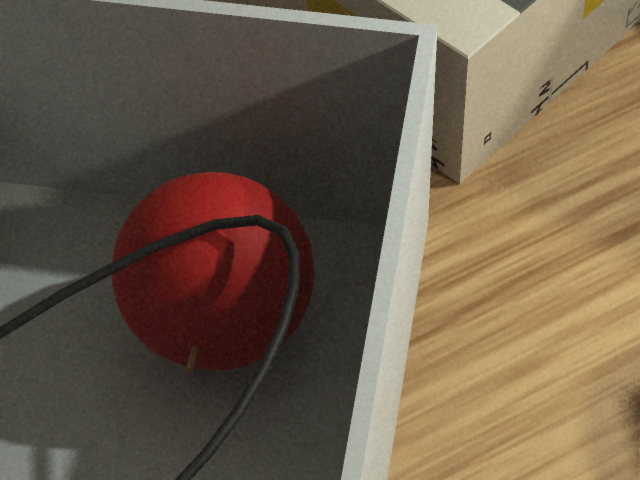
The camera sees the surface at column 474, row 122 at a depth of 81.5 centimeters.
The range from the camera to the surface at column 418, row 207 is 74.7 centimeters.
The vector from the surface at column 474, row 122 to the surface at column 416, row 302 has a length of 7.8 centimeters.
A string stretched from the surface at column 418, row 207 to the surface at column 39, row 322 would measure 16.3 centimeters.
